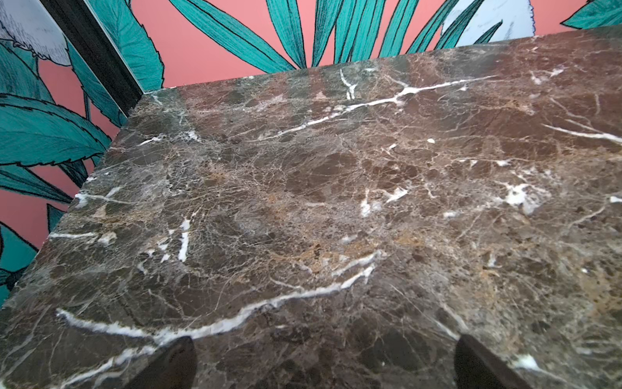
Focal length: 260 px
**Question:** Compute the depth of the spot at (540, 41) in camera coordinates. (Unit: inches)
**Answer:** 12.8 inches

**Question:** is the spot at (225, 78) closer than 30 inches to the camera
Yes or no?
**Answer:** Yes

**Question:** Check if the spot at (411, 373) is closer to camera than the spot at (516, 77). Yes or no?
**Answer:** Yes

**Question:** How far is the spot at (232, 22) located from the spot at (540, 41) in inches?
**Answer:** 16.0 inches

**Question:** What is the depth separation between the spot at (175, 270) and the spot at (232, 22), the farther of the two in inches?
**Answer:** 6.6 inches

**Question:** What's the camera's distance to the spot at (222, 41) in inches?
**Answer:** 15.2 inches

**Question:** Determine the distance from the spot at (175, 270) to the spot at (516, 77). (Unit: inches)
**Answer:** 15.2 inches

